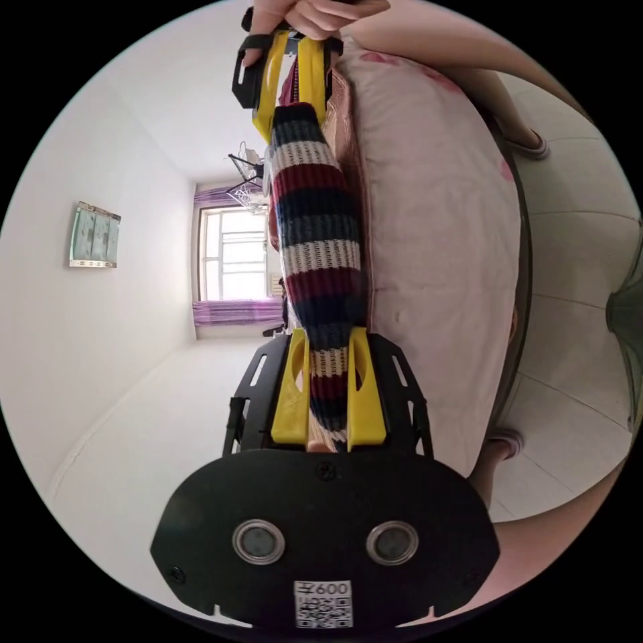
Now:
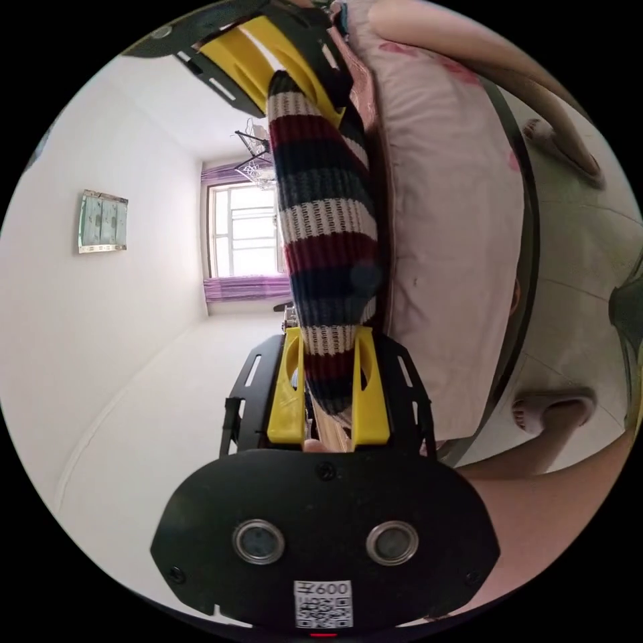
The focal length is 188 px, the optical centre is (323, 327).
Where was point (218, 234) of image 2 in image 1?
[208, 257]
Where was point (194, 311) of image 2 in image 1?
[183, 334]
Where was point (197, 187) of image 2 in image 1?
[189, 209]
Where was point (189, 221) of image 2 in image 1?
[180, 243]
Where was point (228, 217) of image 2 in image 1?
[219, 240]
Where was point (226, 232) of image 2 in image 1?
[216, 255]
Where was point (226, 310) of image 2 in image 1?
[214, 334]
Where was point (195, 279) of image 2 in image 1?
[185, 302]
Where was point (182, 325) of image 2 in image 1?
[169, 348]
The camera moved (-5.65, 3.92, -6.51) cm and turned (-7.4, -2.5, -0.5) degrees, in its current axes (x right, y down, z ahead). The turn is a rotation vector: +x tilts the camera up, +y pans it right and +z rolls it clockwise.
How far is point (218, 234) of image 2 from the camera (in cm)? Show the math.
Match in image 1: (208, 257)
Lens distortion: too large to triangulate
Depth by eye: about 413.6 cm
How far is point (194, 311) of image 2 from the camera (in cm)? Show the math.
Match in image 1: (183, 334)
Lens distortion: too large to triangulate
Depth by eye: about 394.6 cm
